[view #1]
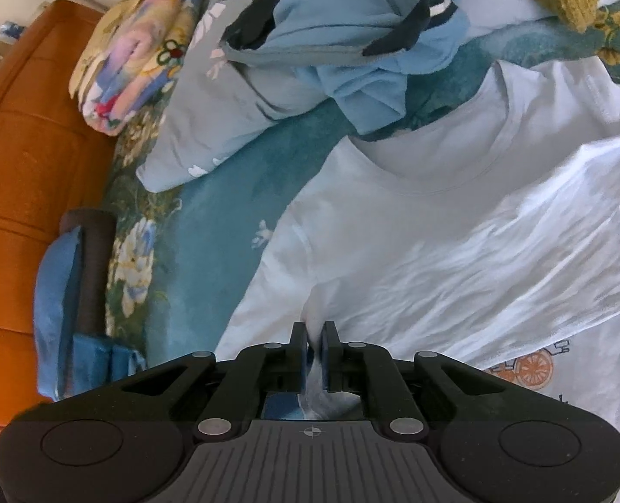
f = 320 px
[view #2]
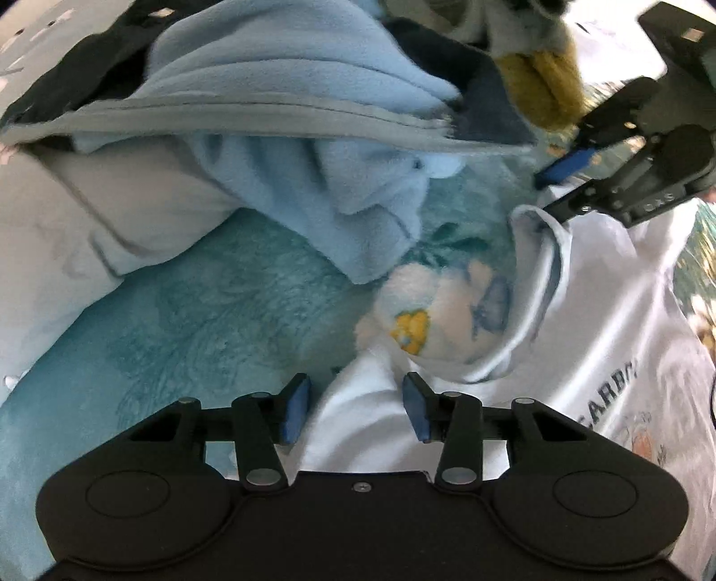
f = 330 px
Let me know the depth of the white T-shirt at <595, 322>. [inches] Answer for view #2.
Roughly 7.2 inches.

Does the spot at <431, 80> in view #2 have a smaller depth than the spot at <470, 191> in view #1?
Yes.

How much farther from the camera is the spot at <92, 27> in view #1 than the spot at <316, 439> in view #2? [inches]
29.2 inches.

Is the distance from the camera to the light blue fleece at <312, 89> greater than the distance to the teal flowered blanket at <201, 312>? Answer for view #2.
No.

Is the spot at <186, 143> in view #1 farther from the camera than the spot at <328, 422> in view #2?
Yes.

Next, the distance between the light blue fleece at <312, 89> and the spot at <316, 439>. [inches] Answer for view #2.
Roughly 5.8 inches.

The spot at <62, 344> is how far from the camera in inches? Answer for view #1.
Roughly 20.9 inches.

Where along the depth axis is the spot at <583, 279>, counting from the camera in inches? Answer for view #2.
Roughly 8.1 inches.

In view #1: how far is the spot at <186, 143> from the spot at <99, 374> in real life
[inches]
Roughly 15.1 inches.

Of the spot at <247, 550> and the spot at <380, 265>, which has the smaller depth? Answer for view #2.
The spot at <247, 550>.

